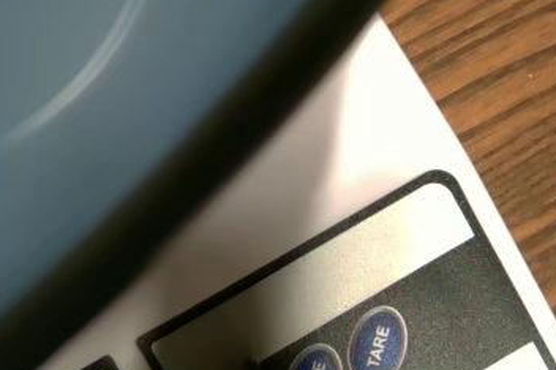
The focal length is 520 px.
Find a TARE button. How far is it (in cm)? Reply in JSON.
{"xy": [376, 354], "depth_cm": 9.8}
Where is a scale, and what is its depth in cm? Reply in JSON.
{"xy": [345, 275], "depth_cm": 9.8}
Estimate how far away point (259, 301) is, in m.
0.097
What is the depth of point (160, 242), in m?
0.099
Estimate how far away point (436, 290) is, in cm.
9.9
